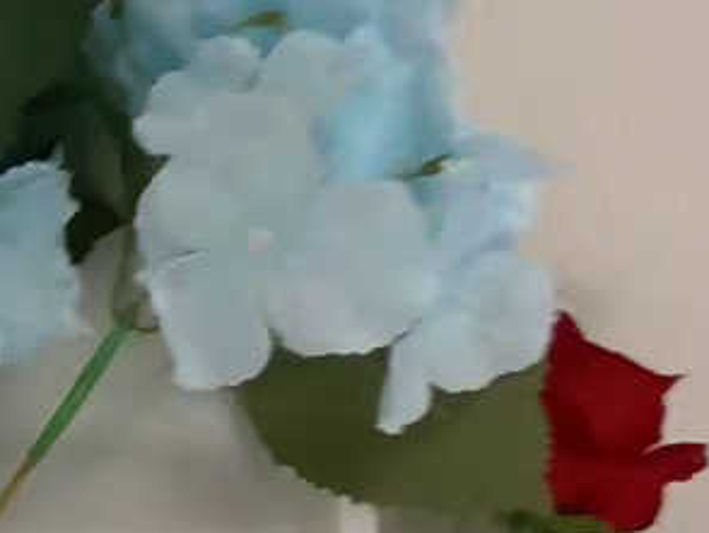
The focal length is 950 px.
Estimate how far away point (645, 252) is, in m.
0.378
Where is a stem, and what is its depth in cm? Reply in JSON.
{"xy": [104, 353], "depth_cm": 28.9}
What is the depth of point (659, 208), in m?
0.382
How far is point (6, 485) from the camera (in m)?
0.280
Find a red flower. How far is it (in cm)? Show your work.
Pixel: (606, 444)
Endpoints: (561, 513), (645, 369)
Apparent span = sqrt((645 - 561)^2 + (513 - 369)^2) = 167 px
Real span ≈ 5.2 cm
Depth = focal length * real span / apparent span = 950 * 5.2 / 167 = 29.6 cm
